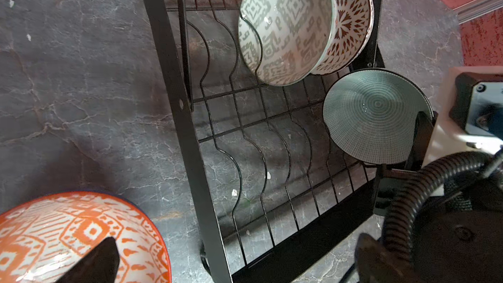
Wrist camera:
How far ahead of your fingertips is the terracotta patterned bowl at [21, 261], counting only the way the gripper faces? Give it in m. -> 0.037 m.
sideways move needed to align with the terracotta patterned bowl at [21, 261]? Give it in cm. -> 13.8 cm left.
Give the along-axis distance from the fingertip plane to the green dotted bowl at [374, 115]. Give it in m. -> 0.191 m.
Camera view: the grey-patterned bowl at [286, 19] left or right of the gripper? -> Right.
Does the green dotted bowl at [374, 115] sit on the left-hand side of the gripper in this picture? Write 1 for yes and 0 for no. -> 0
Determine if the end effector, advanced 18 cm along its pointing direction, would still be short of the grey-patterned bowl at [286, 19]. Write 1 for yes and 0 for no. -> 1
